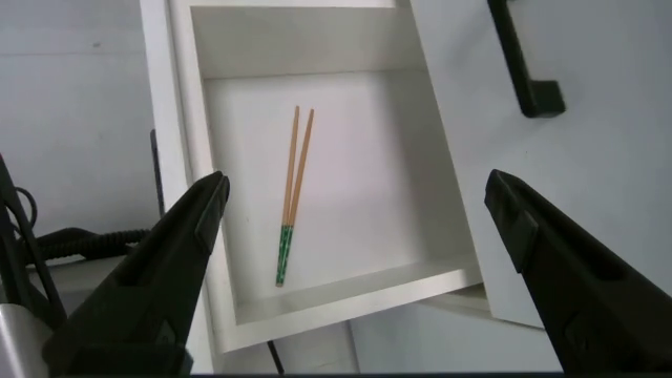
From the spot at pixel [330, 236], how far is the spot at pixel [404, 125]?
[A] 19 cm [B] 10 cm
A
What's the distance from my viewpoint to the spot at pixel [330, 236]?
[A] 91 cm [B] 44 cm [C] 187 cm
B
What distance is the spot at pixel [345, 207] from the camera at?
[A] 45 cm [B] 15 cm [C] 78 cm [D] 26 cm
A
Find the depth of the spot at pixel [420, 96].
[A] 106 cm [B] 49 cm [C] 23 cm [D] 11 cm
B
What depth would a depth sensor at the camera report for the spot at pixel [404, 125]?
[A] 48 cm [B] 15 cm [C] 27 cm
A
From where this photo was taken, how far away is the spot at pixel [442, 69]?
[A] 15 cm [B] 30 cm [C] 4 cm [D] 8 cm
B
